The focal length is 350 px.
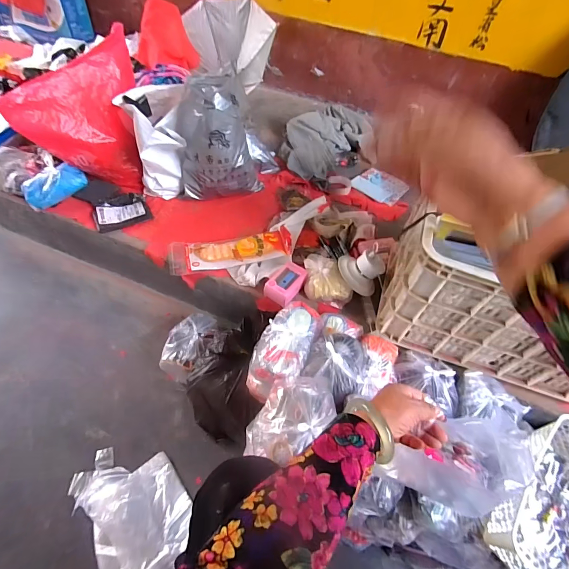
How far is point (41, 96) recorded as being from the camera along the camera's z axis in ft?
2.920

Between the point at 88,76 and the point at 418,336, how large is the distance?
3.523ft

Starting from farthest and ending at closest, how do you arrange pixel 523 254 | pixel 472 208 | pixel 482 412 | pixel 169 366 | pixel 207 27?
pixel 207 27 → pixel 169 366 → pixel 482 412 → pixel 472 208 → pixel 523 254

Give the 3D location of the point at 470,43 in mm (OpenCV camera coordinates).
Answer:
(732, -947, 1377)

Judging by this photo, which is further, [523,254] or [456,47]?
[456,47]

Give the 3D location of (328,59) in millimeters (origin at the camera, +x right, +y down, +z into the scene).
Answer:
(199, -1021, 1595)

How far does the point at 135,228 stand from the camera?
1.014 m

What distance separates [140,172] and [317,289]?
686mm

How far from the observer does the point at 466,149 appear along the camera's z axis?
25.5 cm

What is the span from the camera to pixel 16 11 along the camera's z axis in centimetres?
176.3

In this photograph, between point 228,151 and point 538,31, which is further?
point 538,31

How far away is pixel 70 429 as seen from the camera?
2.716ft

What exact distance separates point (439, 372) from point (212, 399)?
0.498 meters

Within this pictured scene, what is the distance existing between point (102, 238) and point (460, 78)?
1.522 metres

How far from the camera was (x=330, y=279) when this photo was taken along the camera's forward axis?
88.3cm

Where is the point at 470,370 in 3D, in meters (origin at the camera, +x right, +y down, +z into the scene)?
(0.417, 0.192, 0.785)

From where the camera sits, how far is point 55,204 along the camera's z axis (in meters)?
1.041

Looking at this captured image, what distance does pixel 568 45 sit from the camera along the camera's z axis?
48.74 inches

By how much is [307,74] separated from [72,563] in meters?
1.897

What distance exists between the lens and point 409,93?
1.548 metres

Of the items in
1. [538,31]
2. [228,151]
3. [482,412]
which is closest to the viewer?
[482,412]

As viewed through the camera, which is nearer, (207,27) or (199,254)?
(199,254)

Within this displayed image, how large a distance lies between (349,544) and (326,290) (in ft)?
1.782
